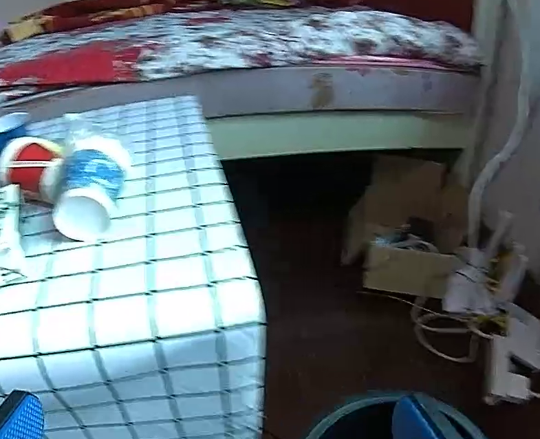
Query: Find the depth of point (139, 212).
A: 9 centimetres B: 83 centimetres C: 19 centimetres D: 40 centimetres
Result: D
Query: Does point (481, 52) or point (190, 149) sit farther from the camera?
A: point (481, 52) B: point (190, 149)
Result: A
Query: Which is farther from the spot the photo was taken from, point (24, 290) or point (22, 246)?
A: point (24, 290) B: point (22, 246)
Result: B
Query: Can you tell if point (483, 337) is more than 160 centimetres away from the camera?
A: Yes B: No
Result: B
